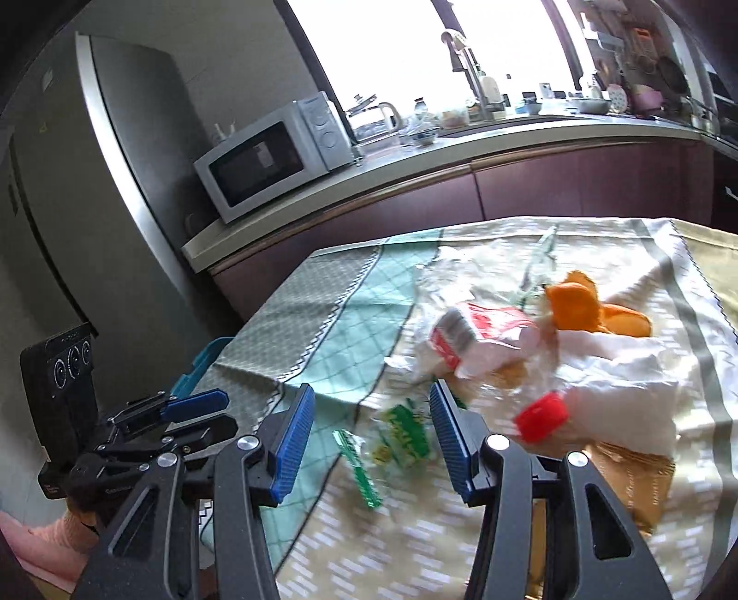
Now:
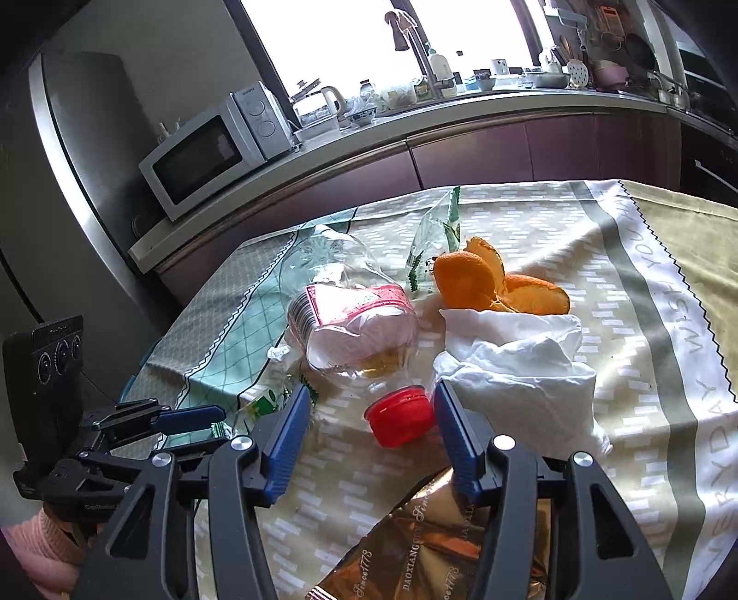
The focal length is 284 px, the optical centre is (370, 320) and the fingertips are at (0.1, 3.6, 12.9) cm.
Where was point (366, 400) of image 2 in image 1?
[503, 406]
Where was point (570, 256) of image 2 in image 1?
[640, 289]
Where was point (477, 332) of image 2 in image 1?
[587, 349]
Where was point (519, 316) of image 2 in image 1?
[622, 337]
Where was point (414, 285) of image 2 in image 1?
[523, 307]
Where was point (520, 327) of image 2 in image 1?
[624, 346]
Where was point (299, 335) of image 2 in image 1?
[452, 346]
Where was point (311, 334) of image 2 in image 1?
[472, 346]
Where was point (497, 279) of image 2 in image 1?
[599, 308]
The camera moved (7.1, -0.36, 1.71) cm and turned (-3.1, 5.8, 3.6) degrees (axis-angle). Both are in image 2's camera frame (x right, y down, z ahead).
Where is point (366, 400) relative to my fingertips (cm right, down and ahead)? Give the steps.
Same point in image 1: (503, 406)
Lens distortion: too large to triangulate
Estimated depth ≈ 15.7 cm
Right of the camera ≈ -0.2 cm
Down from the camera ≈ 4.6 cm
Offset = (right, down, depth) - fingertips = (-0.2, 4.6, 15.7) - (0.1, 3.6, 12.9) = (-0.3, 1.0, 2.8) cm
Is that point where the fingertips would close? no
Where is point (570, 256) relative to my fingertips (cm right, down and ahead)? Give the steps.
Same point in image 1: (640, 289)
Lens distortion: too large to triangulate
Estimated depth ≈ 16.9 cm
Right of the camera ≈ 14.9 cm
Down from the camera ≈ -4.7 cm
Offset = (right, down, depth) - fingertips = (14.9, -4.7, 16.9) - (0.1, 3.6, 12.9) = (14.8, -8.3, 4.0) cm
Is that point where the fingertips would close? no
